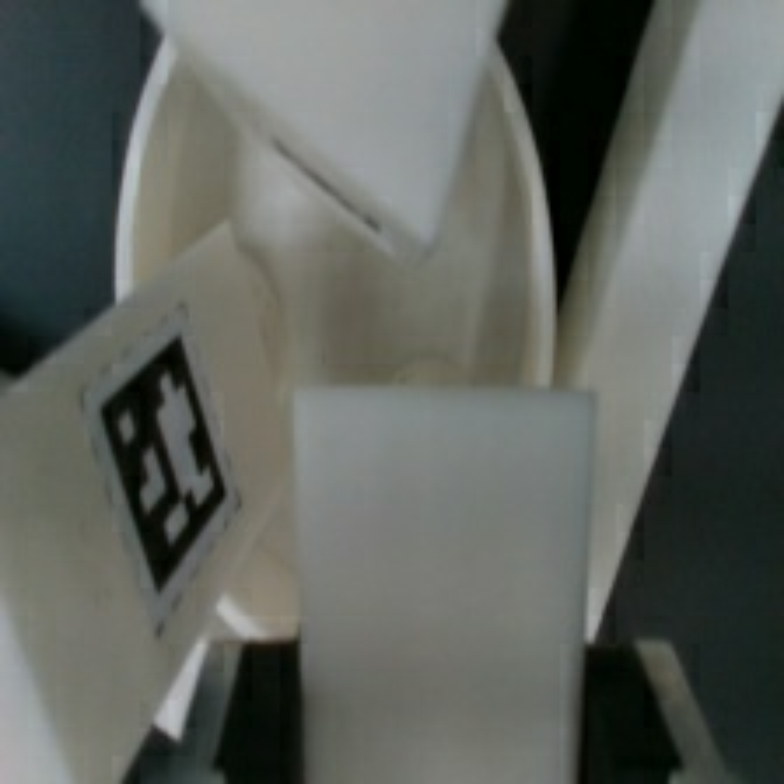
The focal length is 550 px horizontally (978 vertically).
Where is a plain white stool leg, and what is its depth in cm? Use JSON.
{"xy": [439, 561], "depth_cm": 7.4}
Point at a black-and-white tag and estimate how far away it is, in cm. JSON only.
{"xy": [159, 449], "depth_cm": 9.8}
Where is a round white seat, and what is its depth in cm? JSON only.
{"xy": [330, 295], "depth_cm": 14.4}
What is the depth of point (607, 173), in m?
0.135
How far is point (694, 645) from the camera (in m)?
0.162
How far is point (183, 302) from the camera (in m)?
0.109
